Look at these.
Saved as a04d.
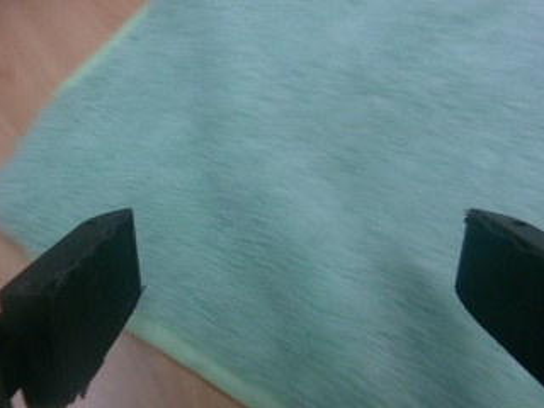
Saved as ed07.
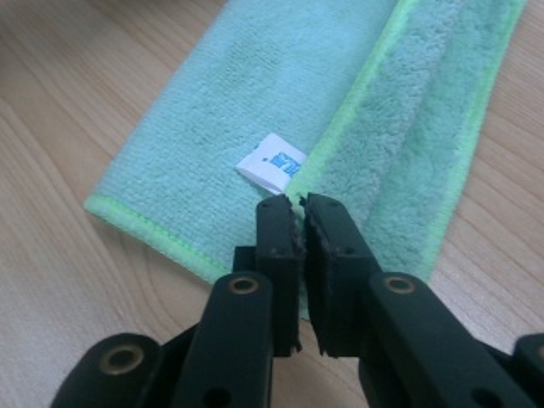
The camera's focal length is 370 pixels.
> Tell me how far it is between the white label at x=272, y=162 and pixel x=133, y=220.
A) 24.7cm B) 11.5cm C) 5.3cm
C) 5.3cm
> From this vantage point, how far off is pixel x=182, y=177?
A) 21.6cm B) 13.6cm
B) 13.6cm
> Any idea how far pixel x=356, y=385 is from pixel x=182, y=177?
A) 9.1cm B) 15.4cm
A) 9.1cm
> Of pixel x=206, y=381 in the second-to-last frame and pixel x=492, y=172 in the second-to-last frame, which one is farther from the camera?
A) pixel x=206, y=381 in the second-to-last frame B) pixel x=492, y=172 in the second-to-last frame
B) pixel x=492, y=172 in the second-to-last frame
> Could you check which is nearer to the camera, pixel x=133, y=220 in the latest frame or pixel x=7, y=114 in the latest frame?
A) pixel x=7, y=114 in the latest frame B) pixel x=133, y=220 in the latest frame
B) pixel x=133, y=220 in the latest frame
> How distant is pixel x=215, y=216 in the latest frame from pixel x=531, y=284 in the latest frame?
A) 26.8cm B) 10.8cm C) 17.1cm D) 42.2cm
B) 10.8cm
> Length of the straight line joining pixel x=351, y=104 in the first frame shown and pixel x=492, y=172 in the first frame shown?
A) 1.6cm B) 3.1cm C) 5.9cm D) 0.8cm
C) 5.9cm
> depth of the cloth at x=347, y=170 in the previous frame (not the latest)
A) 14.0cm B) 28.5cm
A) 14.0cm
